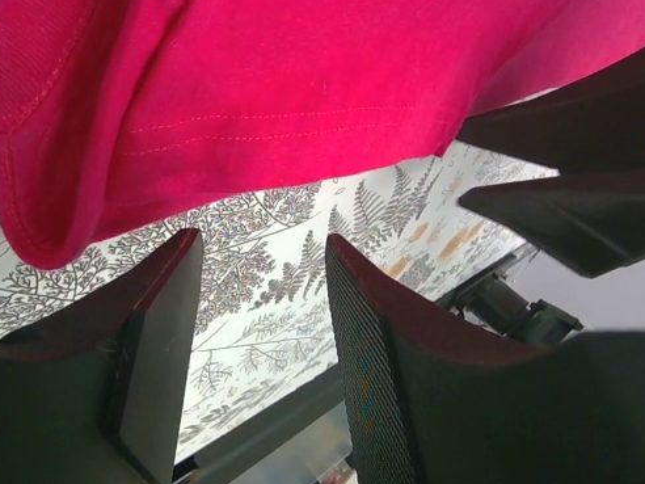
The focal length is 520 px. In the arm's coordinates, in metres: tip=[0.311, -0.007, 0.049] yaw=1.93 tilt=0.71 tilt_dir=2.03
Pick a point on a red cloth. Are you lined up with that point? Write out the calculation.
Red cloth: pixel (205, 30)
Where the gripper would land, going straight down: (212, 196)
Gap right in the image ~ 0.001 m
Gap up in the image ~ 0.059 m
Image right, in the arm's axes = (cos(yaw), sin(yaw)) = (cos(1.93), sin(1.93)) = (-0.352, 0.936)
Image up, in the arm's axes = (-sin(yaw), cos(yaw)) = (-0.936, -0.352)
Move = gap right * image right + gap up * image up = 0.001 * (-0.352, 0.936) + 0.059 * (-0.936, -0.352) = (-0.056, -0.020) m
Goal = tip + move = (0.311, -0.007) + (-0.056, -0.020) = (0.255, -0.027) m
Distance to move = sqrt((-0.056)**2 + (-0.020)**2) = 0.059 m
Lined up (within 0.02 m)? 0.059 >= 0.02, so no
